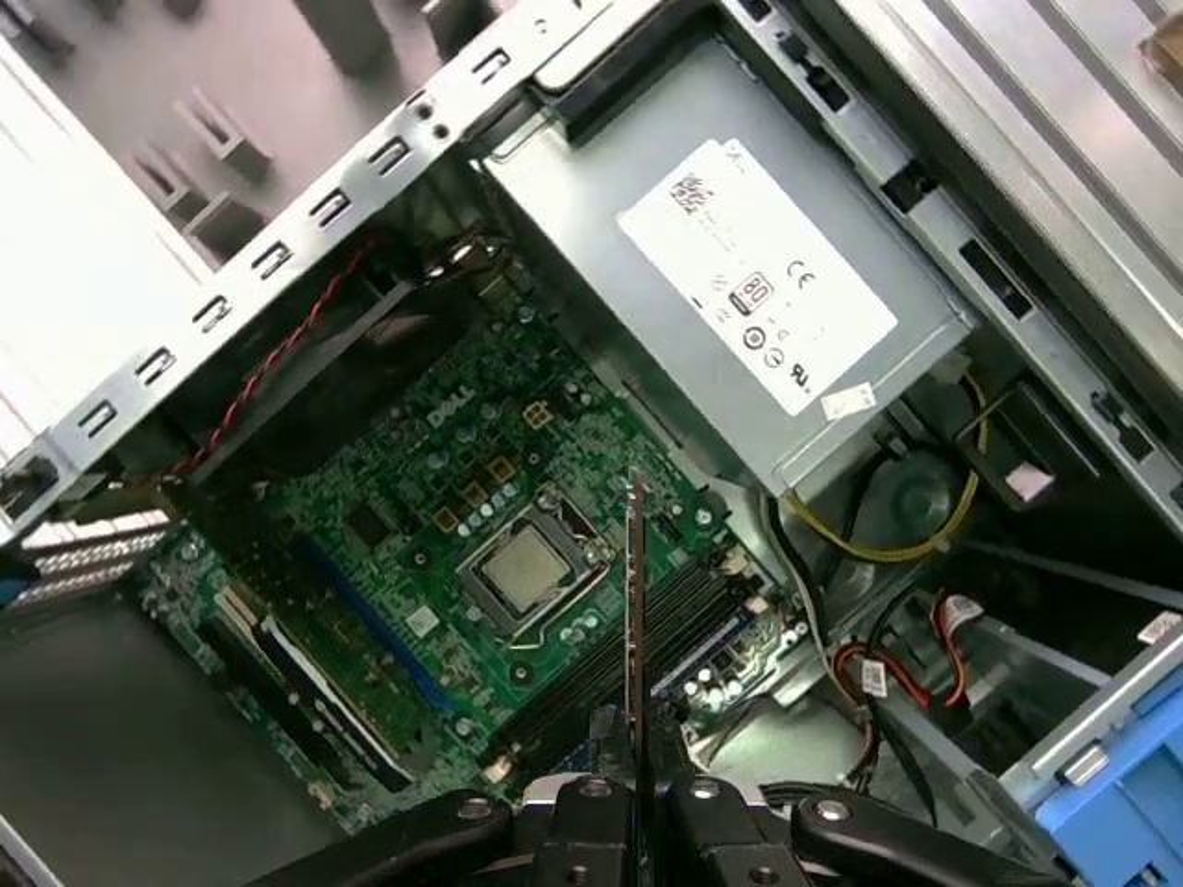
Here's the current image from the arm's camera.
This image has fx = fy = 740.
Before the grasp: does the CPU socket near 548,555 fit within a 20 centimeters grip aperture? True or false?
true
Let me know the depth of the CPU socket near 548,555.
35.3 centimeters
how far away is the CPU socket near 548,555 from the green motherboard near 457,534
4.6 centimeters
